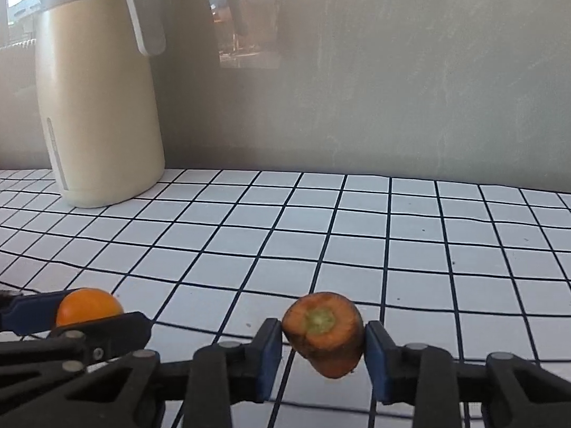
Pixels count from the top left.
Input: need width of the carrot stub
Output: 3.3 cm
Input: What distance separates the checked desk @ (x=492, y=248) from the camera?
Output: 28.2 cm
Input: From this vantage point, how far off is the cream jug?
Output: 31.4 cm
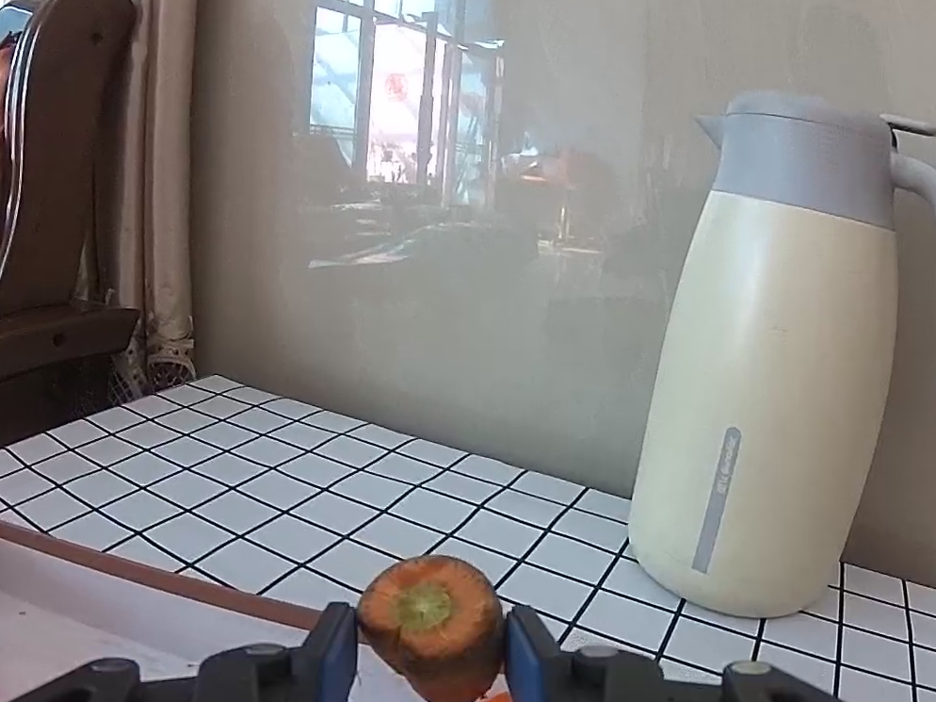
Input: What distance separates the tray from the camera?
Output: 28.1 cm
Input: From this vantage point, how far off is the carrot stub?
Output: 13.6 cm
